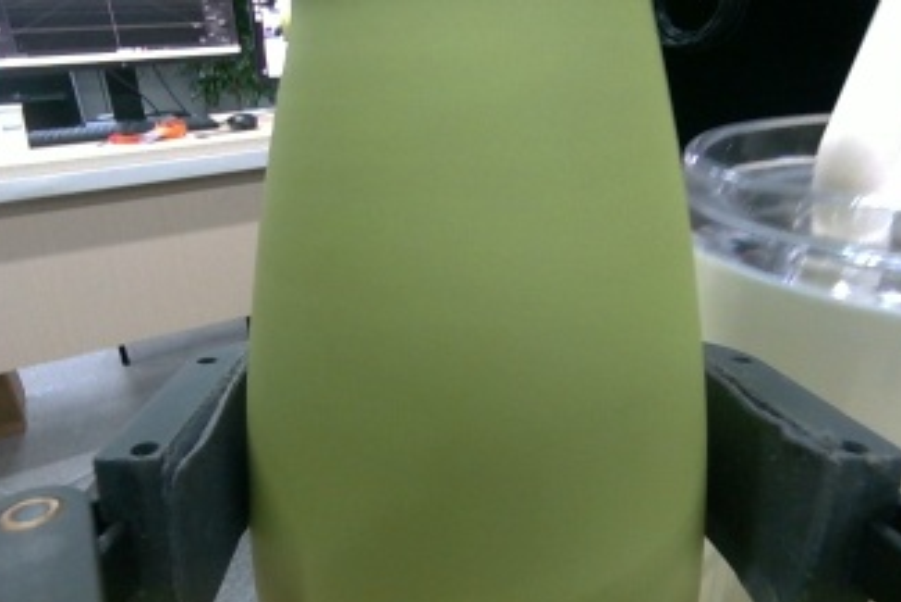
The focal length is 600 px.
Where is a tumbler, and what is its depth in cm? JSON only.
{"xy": [855, 278], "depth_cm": 10.7}
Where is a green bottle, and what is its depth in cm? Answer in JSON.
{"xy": [475, 345], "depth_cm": 6.5}
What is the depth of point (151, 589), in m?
0.071
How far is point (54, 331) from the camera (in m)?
1.288
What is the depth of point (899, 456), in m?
0.067
